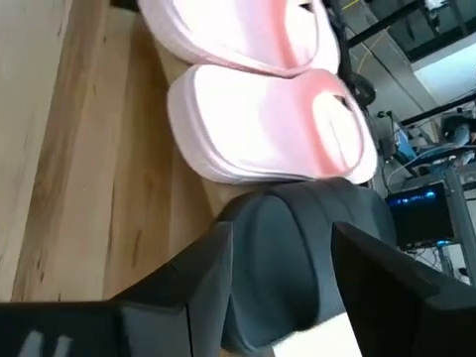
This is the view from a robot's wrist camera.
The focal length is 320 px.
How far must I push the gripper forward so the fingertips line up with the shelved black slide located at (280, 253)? Roughly 0.07 metres.
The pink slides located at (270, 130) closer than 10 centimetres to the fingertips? no
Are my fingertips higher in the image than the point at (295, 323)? Yes.
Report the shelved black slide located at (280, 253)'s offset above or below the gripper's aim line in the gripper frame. Down 0.05 metres.
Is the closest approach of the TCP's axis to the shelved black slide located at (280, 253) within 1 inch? no
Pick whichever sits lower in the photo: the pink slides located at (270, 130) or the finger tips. The finger tips.
